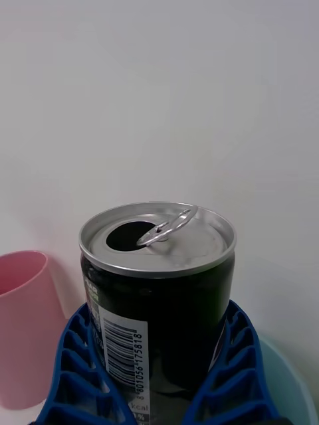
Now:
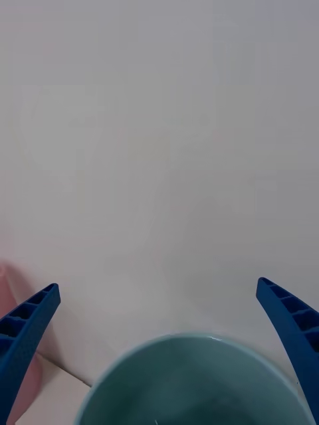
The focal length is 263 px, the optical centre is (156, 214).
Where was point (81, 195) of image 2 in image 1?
[113, 195]
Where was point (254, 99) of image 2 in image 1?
[252, 113]
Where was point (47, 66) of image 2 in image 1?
[88, 89]
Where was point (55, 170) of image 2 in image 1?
[92, 174]
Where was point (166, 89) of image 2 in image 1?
[181, 106]
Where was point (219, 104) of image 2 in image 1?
[224, 117]
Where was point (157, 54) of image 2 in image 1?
[174, 78]
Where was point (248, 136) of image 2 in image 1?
[248, 143]
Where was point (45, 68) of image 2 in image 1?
[86, 90]
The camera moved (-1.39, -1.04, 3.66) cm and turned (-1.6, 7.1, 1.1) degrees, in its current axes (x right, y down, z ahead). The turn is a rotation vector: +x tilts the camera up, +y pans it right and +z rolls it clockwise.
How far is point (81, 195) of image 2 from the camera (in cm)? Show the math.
Match in image 1: (113, 195)
Lens distortion: small
Without the rotation = (113, 195) rotated by (1.6, -7.1, -1.1) degrees = (78, 188)
Parallax in y = 188 - 195 = -7 px, too small to triangulate
Depth by eye ≈ 25.8 cm
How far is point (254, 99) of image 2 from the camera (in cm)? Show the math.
Match in image 1: (252, 113)
Lens distortion: small
Without the rotation = (252, 113) rotated by (1.6, -7.1, -1.1) degrees = (215, 107)
Parallax in x = 215 - 254 = -39 px
Pixels from centre = 215 - 156 = 59 px
Depth = (focal length × move right - pixels from centre × move ahead) / parallax = (263 × (-1.39) - 59 × 3.66) / (-39) = (-365.57 - 215.94) / (-39) = -581.51 / (-39) = 14.9 cm
